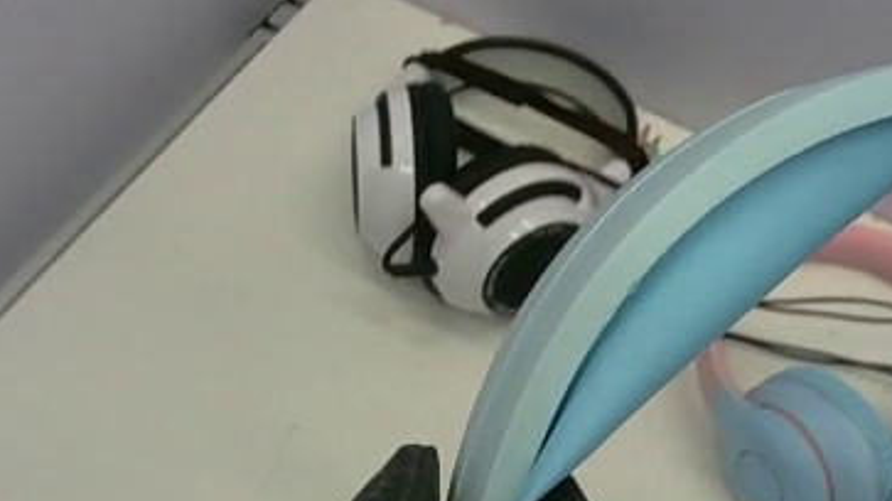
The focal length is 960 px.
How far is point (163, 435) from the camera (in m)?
0.505
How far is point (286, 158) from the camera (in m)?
0.595
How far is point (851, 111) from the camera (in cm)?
13.1
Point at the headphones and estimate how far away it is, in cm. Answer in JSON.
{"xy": [473, 227], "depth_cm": 47.7}
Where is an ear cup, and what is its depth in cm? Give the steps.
Location: (812, 455)
Edges: (734, 494), (881, 421)
Size in the image = √((881 - 734)² + (494 - 421)²) = 164 px
Actual size ≈ 8.2 cm
Depth = focal length × actual size / size in the image = 960 × 8.2 / 164 = 48.0 cm
